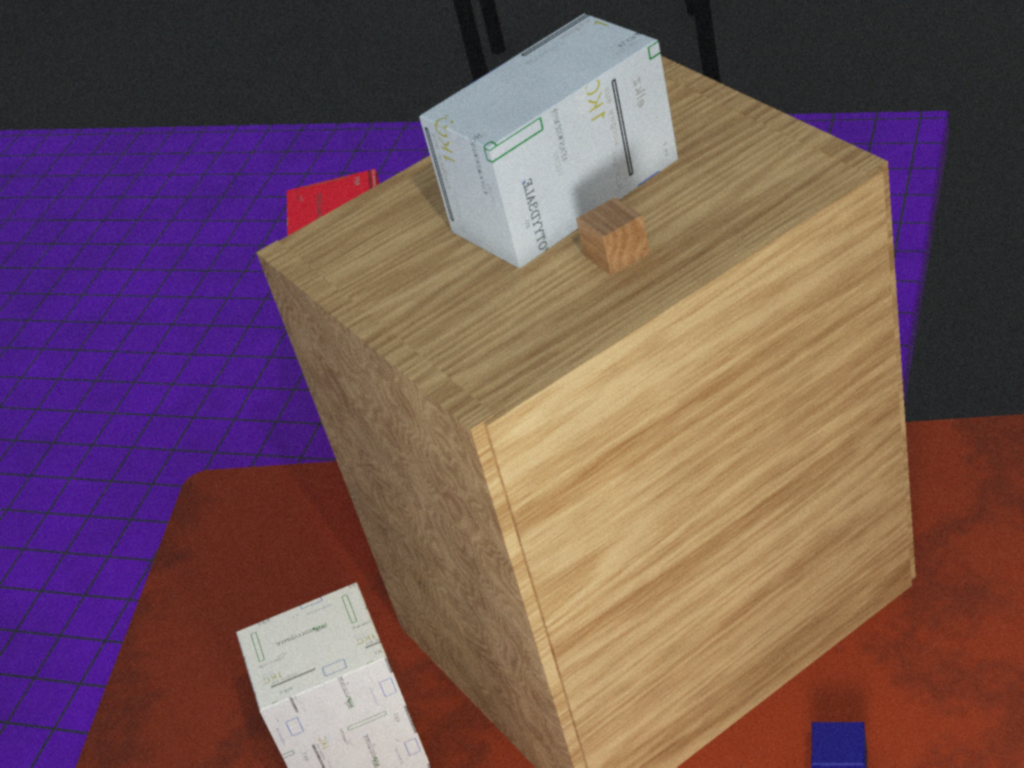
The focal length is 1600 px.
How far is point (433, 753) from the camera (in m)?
1.03
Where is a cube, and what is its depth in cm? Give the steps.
Pixel: (613, 236)
Opposite edges: (583, 252), (642, 220)
Apparent size = sqrt((642 - 583)^2 + (252 - 220)^2) = 67 px
True size: about 3.6 cm
Depth = focal length * true size / apparent size = 1600 * 3.6 / 67 = 86.0 cm
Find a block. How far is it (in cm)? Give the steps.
Pixel: (838, 745)
Opposite edges: (811, 745), (866, 745)
Apparent size = 866 - 811 = 55 px
True size: about 3.2 cm
Depth = focal length * true size / apparent size = 1600 * 3.2 / 55 = 93.1 cm
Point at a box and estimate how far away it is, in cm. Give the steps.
Pixel: (551, 137)
Opposite edges: (445, 207), (662, 71)
Apparent size = sqrt((662 - 445)^2 + (207 - 71)^2) = 256 px
True size: about 13.6 cm
Depth = focal length * true size / apparent size = 1600 * 13.6 / 256 = 85.0 cm
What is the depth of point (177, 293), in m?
1.50
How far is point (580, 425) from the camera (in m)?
0.79
